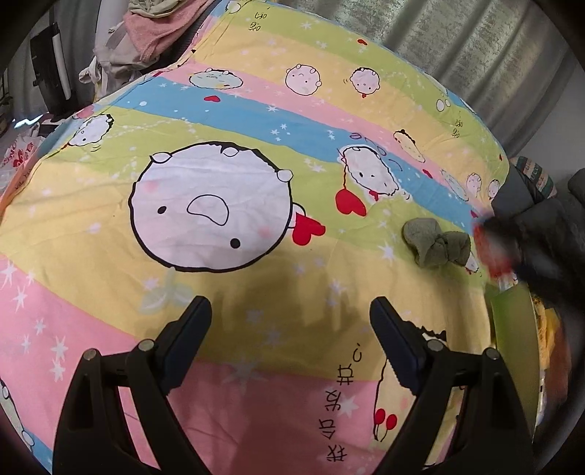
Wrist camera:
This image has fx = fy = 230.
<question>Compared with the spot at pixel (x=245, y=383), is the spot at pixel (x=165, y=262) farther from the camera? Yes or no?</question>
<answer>Yes</answer>
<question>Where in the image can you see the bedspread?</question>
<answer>(x=219, y=292)</answer>
